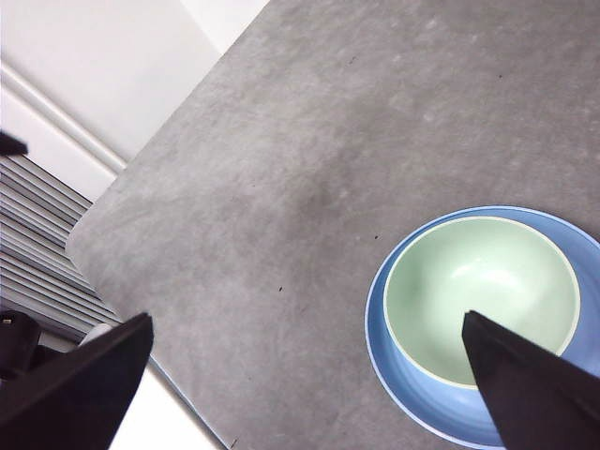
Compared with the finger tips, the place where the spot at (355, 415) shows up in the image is lower.
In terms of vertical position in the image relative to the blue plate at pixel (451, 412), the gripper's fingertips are further up.
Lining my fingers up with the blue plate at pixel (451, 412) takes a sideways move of 0.110 m to the right.
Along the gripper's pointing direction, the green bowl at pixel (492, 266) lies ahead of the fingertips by 0.225 m.
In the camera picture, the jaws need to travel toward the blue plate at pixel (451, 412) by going down.
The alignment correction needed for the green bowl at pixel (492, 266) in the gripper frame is 0.160 m to the right and 0.096 m down.
